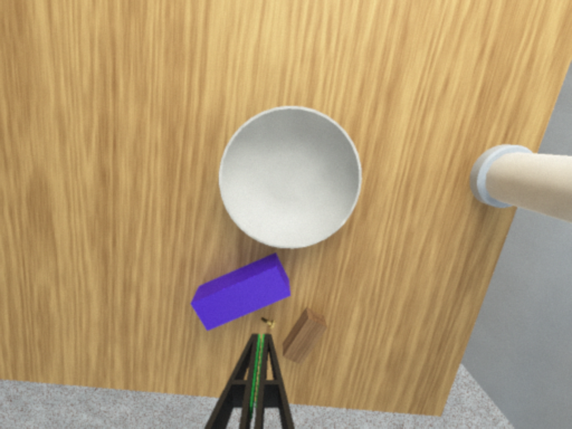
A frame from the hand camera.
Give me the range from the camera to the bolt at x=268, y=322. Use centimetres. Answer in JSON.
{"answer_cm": 47.3}
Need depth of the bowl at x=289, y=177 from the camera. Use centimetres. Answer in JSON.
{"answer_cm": 41.9}
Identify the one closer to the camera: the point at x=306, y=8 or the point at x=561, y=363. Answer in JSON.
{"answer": "point at x=306, y=8"}
